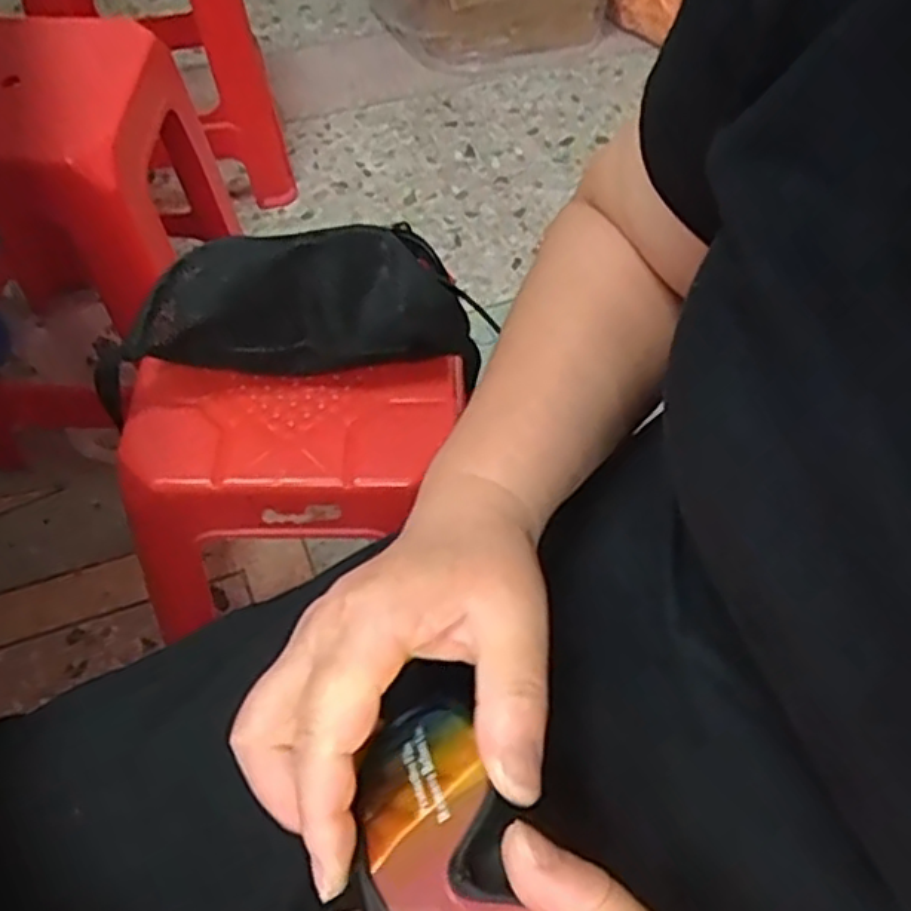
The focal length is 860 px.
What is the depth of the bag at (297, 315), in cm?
67.0
